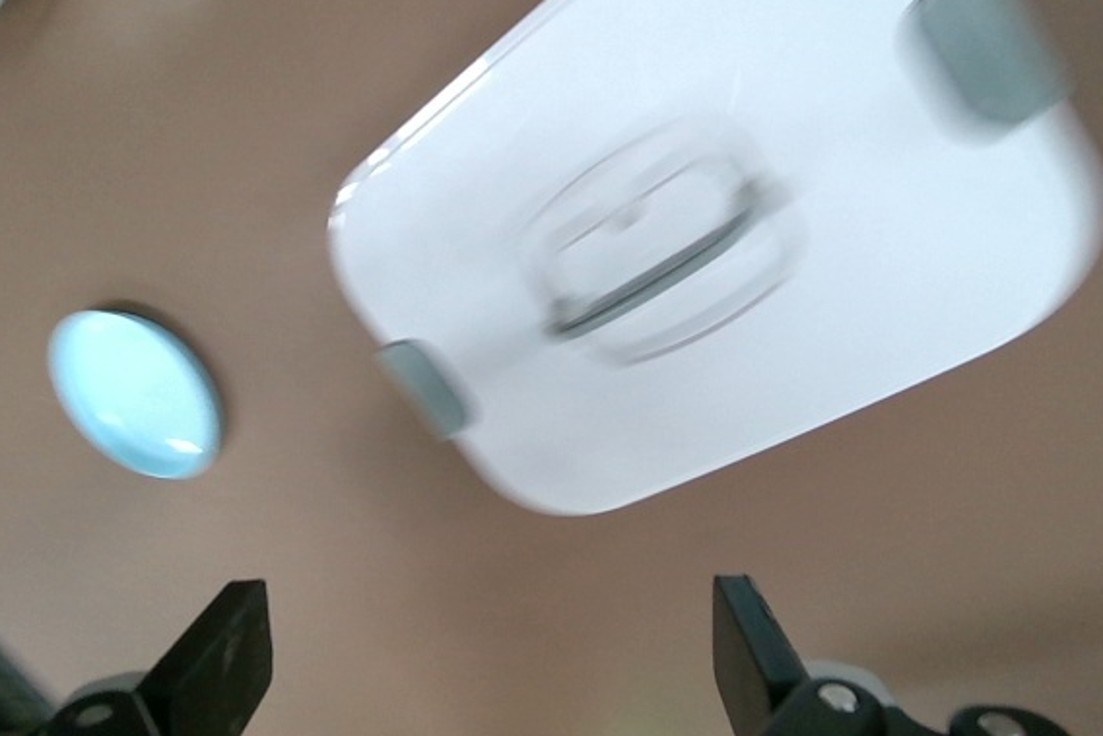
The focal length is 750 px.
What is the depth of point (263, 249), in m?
0.64
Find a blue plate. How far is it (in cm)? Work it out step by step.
Pixel: (134, 391)
Edge pixels: (64, 320), (206, 463)
Size in pixels = √((206 − 64)² + (463 − 320)²) = 202 px
Real size ≈ 19.9 cm
Depth = focal length × real size / size in pixels = 750 × 19.9 / 202 = 73.9 cm
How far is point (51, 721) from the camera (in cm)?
10.4
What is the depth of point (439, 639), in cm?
76.2
